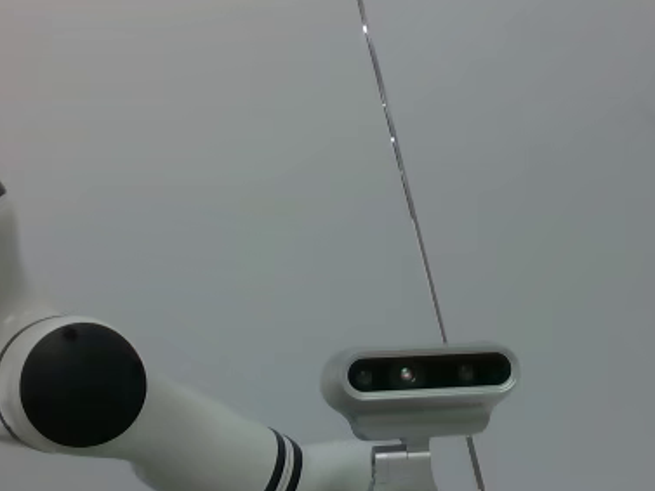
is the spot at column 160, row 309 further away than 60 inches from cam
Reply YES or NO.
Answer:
NO.
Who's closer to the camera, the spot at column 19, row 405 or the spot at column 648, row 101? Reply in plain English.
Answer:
Of the spot at column 648, row 101 and the spot at column 19, row 405, the one nearer the lens is the spot at column 19, row 405.
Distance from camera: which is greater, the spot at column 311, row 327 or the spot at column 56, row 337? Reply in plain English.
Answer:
Seen from the camera, of the spot at column 311, row 327 and the spot at column 56, row 337 the further one is the spot at column 311, row 327.
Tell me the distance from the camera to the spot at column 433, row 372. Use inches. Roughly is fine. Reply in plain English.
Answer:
The distance between the lens and the spot at column 433, row 372 is 22 inches.
